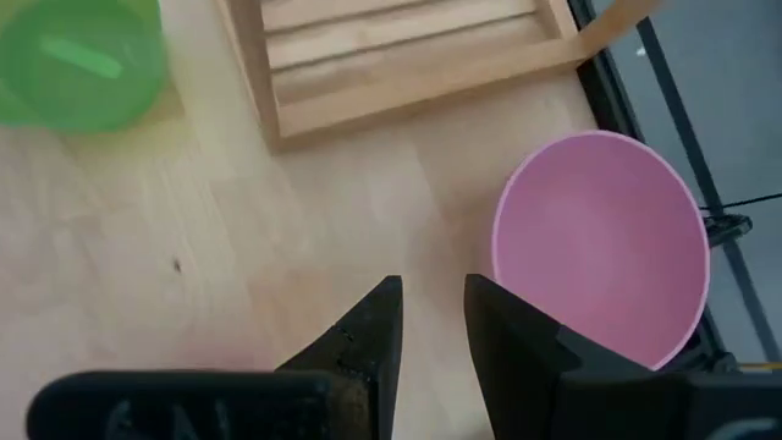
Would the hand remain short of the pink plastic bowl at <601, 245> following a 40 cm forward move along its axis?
Nope

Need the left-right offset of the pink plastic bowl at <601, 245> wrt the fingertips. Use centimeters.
14.8 cm to the right

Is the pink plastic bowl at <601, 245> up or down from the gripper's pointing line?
Down

